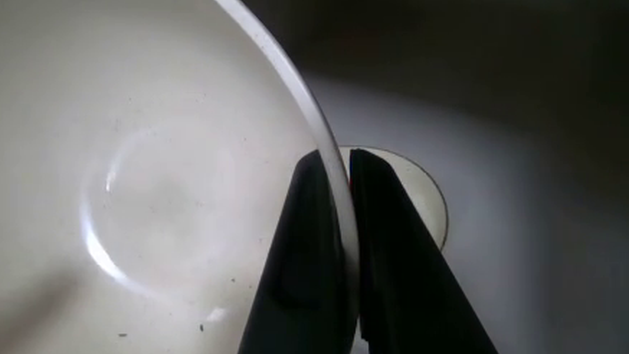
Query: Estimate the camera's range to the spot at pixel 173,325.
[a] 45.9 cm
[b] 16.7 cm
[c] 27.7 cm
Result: b
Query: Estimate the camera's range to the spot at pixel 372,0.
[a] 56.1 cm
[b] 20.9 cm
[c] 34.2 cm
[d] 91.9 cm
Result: a
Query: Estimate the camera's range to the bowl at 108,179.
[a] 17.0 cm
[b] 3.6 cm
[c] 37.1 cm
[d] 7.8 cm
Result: a
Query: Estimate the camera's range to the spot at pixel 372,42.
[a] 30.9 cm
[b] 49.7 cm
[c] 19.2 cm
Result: b
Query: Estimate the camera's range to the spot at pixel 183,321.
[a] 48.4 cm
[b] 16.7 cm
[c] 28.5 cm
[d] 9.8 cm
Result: b
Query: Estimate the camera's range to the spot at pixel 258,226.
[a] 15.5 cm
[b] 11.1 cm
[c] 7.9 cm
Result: a
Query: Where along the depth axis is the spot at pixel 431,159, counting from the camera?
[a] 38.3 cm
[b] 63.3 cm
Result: a
